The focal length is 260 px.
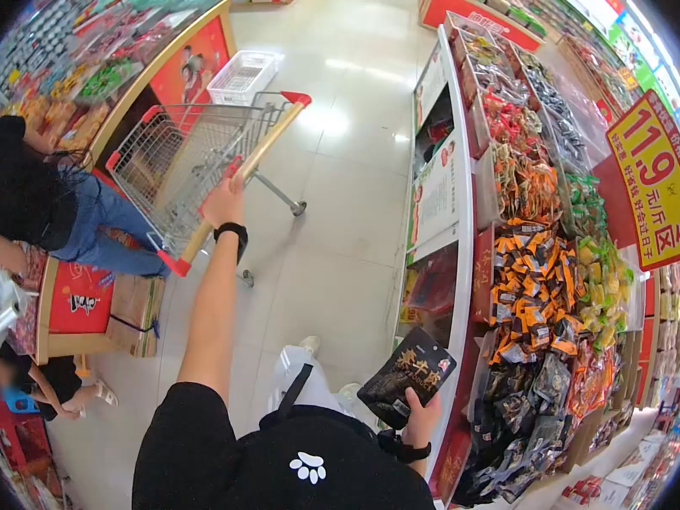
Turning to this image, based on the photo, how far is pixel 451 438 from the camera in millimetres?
602

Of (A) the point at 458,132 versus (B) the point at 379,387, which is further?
(A) the point at 458,132

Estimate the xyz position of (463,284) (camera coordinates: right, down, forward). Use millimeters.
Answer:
(371, 87, 724)

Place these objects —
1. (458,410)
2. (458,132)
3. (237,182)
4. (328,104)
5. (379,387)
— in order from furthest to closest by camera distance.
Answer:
(328,104) → (458,132) → (458,410) → (237,182) → (379,387)

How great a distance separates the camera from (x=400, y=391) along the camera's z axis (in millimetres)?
410

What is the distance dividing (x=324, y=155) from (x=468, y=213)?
987mm

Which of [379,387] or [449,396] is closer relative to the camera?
[379,387]

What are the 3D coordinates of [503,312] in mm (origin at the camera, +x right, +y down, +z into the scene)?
(427, 146, 574)

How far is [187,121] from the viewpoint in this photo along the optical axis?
1.237 m

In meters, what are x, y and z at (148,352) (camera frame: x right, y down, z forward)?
(-0.995, 0.503, 1.016)

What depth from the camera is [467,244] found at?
0.742m

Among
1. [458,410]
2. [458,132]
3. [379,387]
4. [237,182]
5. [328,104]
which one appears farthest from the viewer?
[328,104]

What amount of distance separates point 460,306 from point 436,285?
59.9cm

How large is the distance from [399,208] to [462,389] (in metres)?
1.112

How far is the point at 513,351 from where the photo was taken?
50.5cm

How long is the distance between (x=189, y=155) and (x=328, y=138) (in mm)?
844

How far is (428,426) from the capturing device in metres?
0.352

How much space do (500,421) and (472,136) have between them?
918 millimetres

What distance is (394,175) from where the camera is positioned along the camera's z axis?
1547 millimetres

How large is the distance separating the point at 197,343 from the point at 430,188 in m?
1.158

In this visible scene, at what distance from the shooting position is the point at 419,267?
1.360 meters

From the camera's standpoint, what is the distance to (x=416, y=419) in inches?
14.13

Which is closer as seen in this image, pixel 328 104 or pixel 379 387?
pixel 379 387
